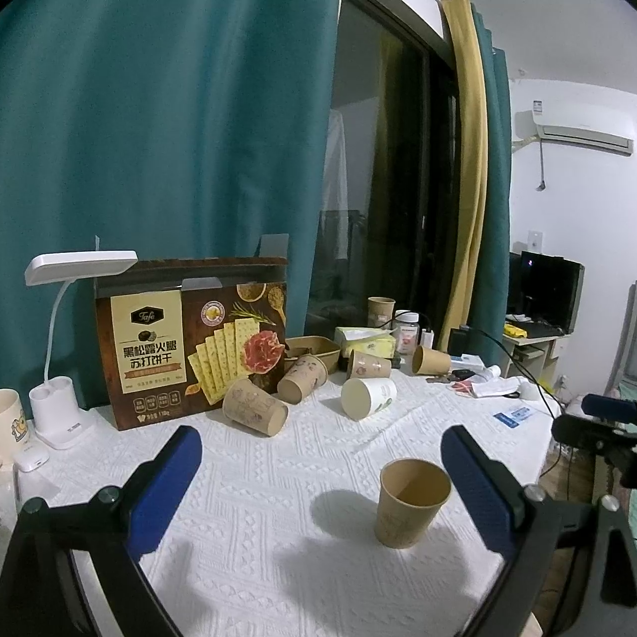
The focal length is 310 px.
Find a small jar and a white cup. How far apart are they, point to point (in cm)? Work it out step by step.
Small jar: at (405, 322), depth ~ 80.3 cm
White cup: at (363, 398), depth ~ 50.0 cm
Difference across the image ~ 21.3 cm
Depth difference = 80.3 - 50.0 = 30.3 cm
Straight-line distance = sqrt(difference across the image**2 + depth difference**2) = sqrt(21.3**2 + 30.3**2) = 37.0 cm
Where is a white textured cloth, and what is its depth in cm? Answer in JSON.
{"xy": [269, 555], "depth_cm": 25.1}
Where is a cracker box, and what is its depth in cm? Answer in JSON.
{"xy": [183, 328], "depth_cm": 43.8}
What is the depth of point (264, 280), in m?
0.514
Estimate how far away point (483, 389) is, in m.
0.612
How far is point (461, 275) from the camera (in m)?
1.097
